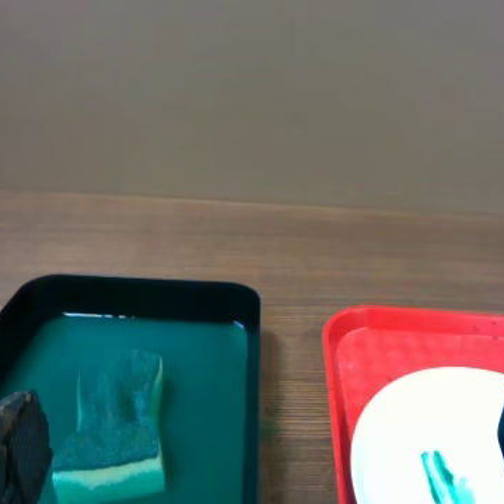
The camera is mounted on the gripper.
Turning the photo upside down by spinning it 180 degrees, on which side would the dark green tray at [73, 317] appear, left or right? right
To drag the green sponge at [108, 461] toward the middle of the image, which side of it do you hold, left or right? right
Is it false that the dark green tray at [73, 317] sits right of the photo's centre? yes
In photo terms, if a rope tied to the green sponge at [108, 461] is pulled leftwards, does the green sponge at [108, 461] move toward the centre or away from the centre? away from the centre
